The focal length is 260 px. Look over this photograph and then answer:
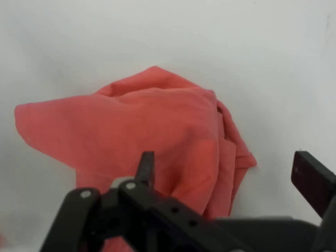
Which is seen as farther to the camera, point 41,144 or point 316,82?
point 316,82

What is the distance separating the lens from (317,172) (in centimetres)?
13.0

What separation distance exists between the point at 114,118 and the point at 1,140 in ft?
0.55

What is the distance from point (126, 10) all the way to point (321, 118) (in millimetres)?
223

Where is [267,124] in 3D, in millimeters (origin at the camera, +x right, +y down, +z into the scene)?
(105, -1, 270)

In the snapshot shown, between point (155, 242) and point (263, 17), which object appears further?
point (263, 17)

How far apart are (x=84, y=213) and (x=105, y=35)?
189mm

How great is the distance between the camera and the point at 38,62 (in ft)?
0.83

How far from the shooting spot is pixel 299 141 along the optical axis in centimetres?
27.7

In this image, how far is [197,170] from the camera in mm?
193

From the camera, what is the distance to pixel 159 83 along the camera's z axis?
0.23m

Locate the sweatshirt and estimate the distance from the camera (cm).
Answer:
(116, 129), 19.7 cm

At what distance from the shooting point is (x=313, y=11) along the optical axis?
229 mm

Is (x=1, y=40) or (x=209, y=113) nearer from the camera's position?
(x=209, y=113)

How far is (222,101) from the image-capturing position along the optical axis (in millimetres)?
262

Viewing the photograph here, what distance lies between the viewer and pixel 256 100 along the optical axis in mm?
261

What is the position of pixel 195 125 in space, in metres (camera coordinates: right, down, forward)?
(0.020, -0.001, 0.191)

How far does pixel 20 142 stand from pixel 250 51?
260mm
